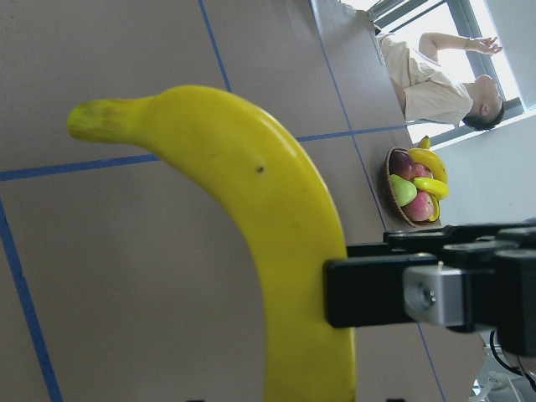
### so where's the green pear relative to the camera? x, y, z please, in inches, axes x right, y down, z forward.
(13.7, -1.2, 38.9)

